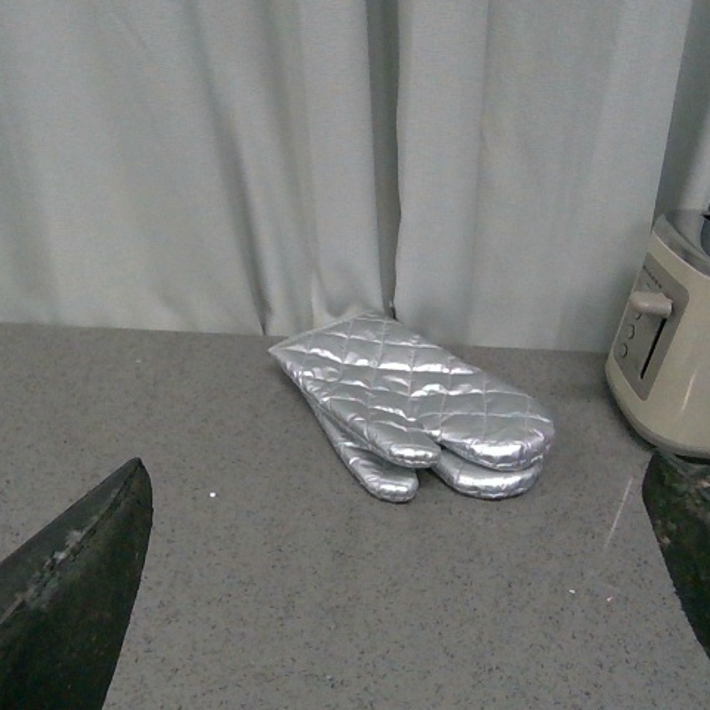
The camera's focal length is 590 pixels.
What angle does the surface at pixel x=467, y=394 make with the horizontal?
Approximately 12 deg.

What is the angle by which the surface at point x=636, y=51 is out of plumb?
Approximately 1 deg.

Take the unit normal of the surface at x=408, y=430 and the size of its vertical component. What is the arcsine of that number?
Approximately 73 deg.

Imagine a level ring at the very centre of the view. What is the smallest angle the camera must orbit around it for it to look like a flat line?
Approximately 32 deg.

